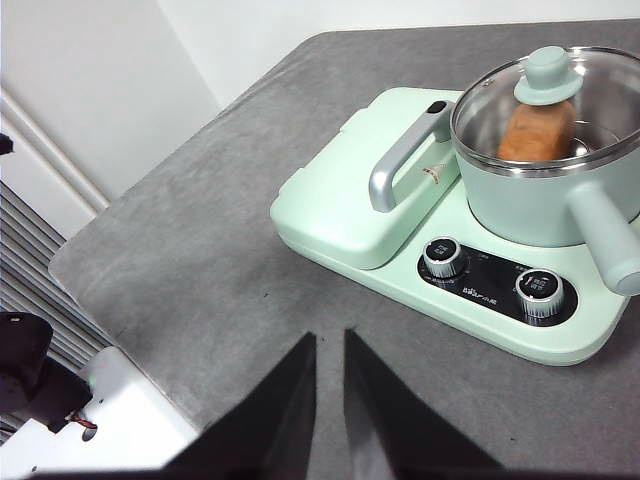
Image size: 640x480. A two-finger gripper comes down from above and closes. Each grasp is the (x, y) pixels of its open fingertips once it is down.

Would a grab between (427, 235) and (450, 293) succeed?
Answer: Yes

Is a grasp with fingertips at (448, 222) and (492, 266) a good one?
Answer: No

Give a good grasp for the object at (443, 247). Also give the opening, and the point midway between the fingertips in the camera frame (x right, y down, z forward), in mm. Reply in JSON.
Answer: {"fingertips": [[423, 240], [473, 281]], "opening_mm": 69, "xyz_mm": [107, 19, 407]}

